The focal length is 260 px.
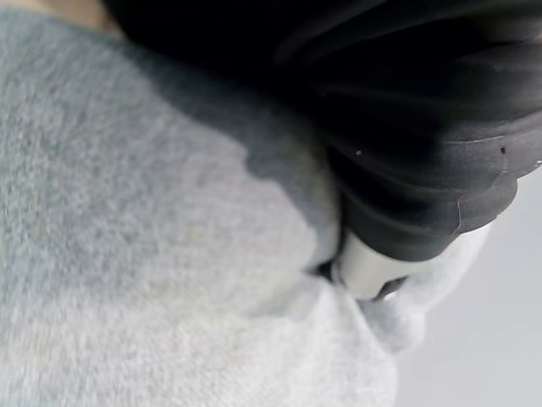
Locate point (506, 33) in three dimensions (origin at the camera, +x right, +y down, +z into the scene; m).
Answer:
(0.046, -0.037, 0.052)

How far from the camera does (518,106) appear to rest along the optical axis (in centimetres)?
6.0

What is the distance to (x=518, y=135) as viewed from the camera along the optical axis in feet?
0.217

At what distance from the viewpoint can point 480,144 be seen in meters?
0.065

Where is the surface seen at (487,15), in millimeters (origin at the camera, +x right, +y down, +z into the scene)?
(41, -39, 51)

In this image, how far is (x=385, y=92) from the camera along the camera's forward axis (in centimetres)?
6.4

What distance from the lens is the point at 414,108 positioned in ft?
0.207

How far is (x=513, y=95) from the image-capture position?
0.189 ft

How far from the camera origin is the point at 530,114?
2.53 inches

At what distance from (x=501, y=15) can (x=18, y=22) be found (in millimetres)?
119

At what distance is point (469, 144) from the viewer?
0.212 ft

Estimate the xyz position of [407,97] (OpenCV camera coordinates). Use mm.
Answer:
(31, -29, 63)

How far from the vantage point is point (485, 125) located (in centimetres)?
6.2
